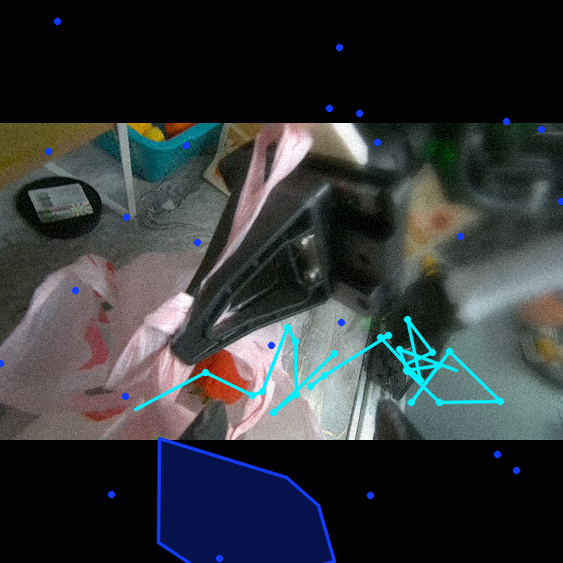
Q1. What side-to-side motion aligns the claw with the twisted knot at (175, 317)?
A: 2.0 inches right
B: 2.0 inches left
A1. B

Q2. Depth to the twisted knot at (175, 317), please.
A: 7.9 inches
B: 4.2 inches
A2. B

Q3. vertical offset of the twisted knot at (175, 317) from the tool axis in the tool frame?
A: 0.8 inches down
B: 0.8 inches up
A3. B

